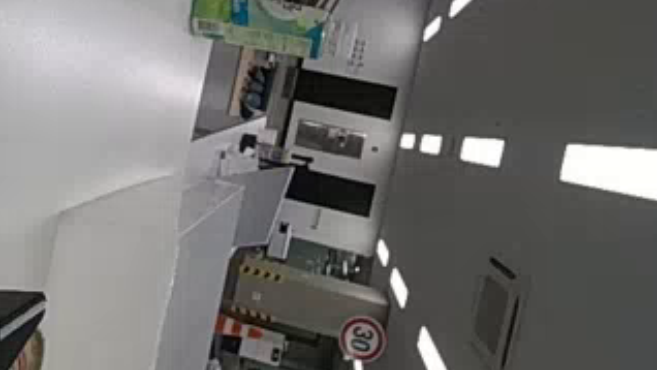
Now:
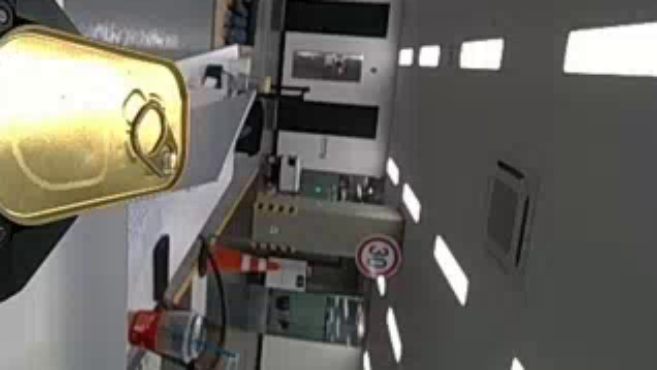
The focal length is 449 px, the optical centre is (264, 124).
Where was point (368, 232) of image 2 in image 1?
[353, 312]
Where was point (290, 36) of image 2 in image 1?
[298, 104]
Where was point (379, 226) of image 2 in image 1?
[362, 307]
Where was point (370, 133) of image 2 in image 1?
[364, 211]
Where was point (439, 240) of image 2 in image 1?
[423, 332]
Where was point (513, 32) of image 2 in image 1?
[513, 134]
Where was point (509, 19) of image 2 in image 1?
[511, 122]
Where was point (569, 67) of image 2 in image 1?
[564, 176]
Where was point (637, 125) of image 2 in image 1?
[626, 242]
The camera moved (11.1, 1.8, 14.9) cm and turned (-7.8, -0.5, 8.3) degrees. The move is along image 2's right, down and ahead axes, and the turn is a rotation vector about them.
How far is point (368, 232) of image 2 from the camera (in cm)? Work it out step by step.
In image 1: (353, 312)
Lens distortion: small
With the camera's turn undone = (353, 312) rotated by (7.8, 0.5, -8.3) degrees = (374, 230)
Shift in x = 374 - 368 = 6 px, too small to triangulate
Estimated depth ~ 787.4 cm
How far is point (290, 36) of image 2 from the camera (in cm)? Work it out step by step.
In image 1: (298, 104)
Lens distortion: small
With the camera's turn undone = (298, 104) rotated by (7.8, 0.5, -8.3) degrees = (295, 37)
Shift in x = 295 - 290 = 5 px, too small to triangulate
Estimated depth ~ 1053.5 cm
